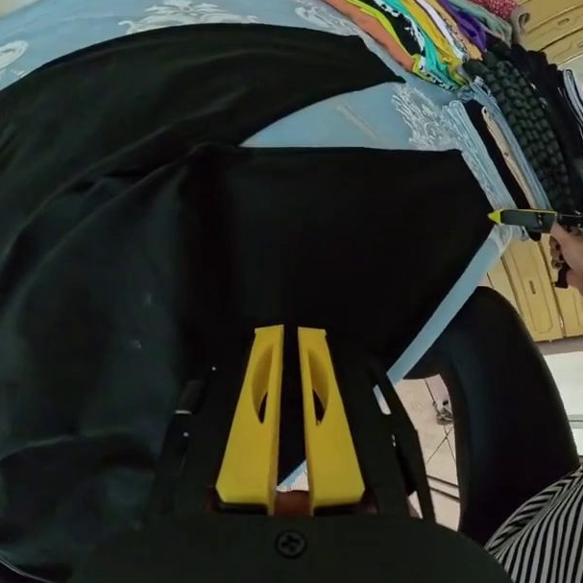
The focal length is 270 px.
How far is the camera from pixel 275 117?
26.9cm

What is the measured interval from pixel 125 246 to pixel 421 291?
0.275 meters

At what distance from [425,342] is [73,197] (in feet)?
1.166

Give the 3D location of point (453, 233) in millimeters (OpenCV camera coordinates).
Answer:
(225, -88, 340)

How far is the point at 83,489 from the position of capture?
4.10 inches

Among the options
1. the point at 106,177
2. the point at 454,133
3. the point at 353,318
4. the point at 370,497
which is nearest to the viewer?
the point at 370,497

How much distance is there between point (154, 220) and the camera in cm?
16.8

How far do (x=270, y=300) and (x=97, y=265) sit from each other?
0.399ft

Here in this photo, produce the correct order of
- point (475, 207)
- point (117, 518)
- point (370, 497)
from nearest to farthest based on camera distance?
point (370, 497) → point (117, 518) → point (475, 207)

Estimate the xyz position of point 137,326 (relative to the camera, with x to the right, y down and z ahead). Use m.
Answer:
(-0.095, 0.019, 0.151)

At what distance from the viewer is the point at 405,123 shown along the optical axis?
0.401 meters

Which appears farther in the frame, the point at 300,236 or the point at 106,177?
the point at 300,236

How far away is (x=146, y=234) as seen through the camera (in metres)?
0.165

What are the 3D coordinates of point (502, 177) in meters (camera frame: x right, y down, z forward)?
(0.483, -0.287, 0.493)

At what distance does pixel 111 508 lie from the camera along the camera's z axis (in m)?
0.107

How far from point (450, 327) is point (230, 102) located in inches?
16.11

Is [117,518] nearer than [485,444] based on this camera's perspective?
Yes

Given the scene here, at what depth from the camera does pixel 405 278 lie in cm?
26.9

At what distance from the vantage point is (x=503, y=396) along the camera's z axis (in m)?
0.285

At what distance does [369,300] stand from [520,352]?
27.1 cm

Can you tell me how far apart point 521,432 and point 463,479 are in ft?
0.387

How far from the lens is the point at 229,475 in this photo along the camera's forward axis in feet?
0.187
